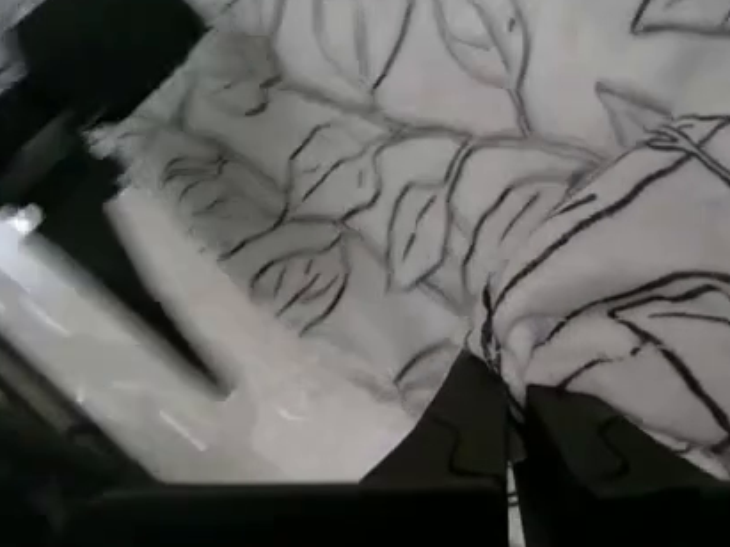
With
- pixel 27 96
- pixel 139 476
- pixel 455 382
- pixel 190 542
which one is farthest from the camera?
pixel 139 476

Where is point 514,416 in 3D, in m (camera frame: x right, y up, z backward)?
(0.022, -0.021, -0.082)

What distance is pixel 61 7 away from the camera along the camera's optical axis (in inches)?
5.84

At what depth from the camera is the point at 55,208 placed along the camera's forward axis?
0.541ft

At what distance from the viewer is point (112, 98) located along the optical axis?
155 millimetres

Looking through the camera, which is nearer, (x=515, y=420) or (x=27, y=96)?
(x=515, y=420)

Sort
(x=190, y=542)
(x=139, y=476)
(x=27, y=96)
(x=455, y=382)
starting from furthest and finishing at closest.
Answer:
(x=139, y=476), (x=27, y=96), (x=455, y=382), (x=190, y=542)

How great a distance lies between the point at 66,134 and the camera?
157mm

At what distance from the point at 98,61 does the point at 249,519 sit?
0.146m

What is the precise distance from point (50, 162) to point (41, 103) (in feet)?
0.048

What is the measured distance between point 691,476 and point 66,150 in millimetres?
160

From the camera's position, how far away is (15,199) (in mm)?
159

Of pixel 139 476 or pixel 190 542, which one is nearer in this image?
pixel 190 542

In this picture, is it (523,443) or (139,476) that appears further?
(139,476)

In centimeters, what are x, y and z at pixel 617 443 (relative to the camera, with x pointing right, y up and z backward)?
(2.9, -1.9, -6.2)

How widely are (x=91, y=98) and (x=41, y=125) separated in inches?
0.53

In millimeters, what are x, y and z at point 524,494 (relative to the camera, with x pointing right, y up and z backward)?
(24, -33, -83)

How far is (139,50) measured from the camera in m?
0.154

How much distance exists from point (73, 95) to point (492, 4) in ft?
0.350

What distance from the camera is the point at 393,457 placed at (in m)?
0.063

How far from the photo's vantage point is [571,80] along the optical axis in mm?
134

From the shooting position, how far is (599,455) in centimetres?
6.0
